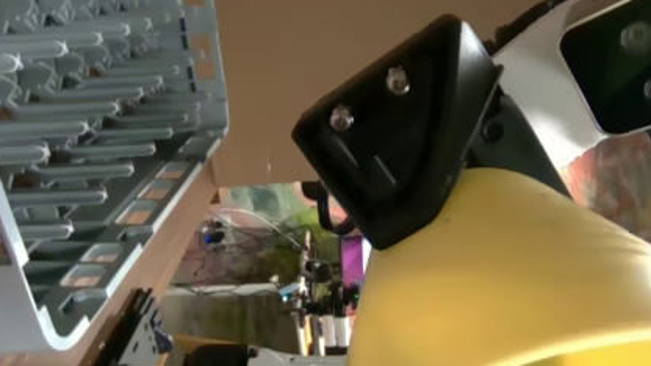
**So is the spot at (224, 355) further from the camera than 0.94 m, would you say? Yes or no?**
No.

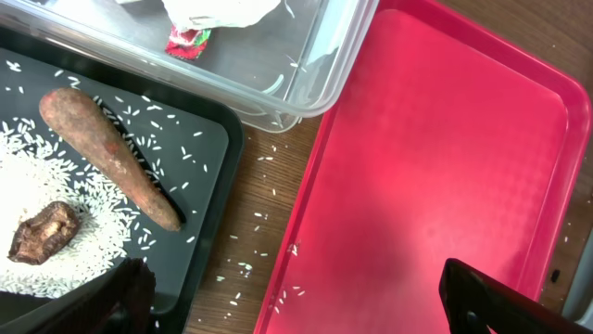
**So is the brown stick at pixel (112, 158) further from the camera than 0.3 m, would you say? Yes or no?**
No.

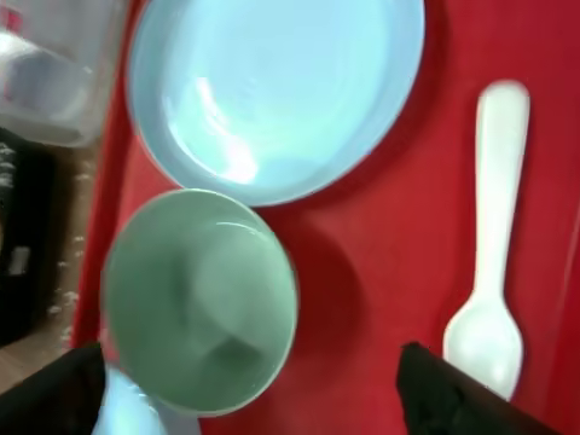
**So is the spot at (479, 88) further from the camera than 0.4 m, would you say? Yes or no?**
No.

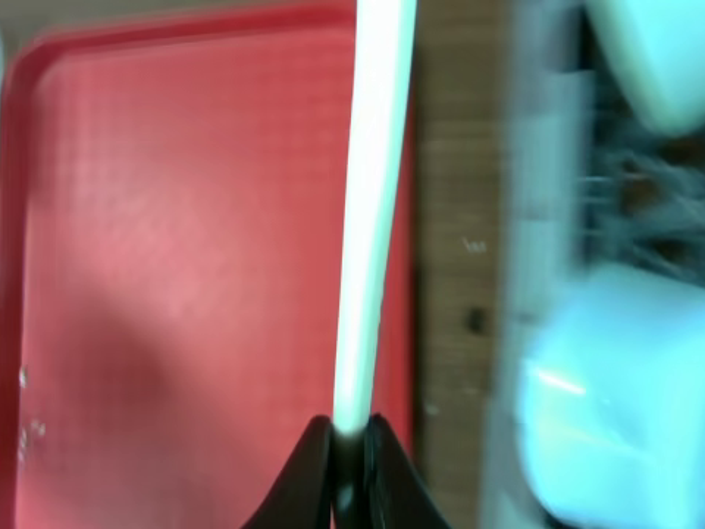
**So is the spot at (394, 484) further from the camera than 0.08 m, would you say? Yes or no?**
No.

